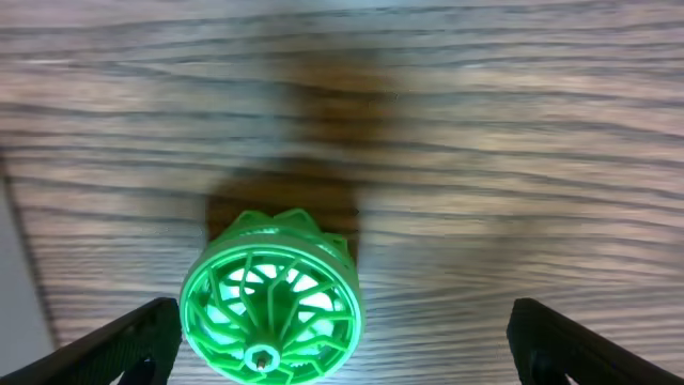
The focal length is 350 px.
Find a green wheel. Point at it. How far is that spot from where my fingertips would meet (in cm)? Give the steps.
Where the fingertips would meet: pixel (338, 318), depth ~ 9.5 cm
Green wheel: pixel (274, 313), depth ~ 8.8 cm
Ahead = object depth - fingertip depth = 8.8 - 9.5 = -0.7 cm
Right of the fingertips ~ -1.6 cm
Down from the fingertips ~ -0.4 cm
Straight-line distance = sqrt(ahead**2 + right**2 + down**2) = sqrt((-0.7)**2 + (-1.6)**2 + (-0.4)**2) = 1.8 cm
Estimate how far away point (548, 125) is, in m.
0.10
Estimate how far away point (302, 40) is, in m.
0.09
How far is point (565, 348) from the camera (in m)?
0.07
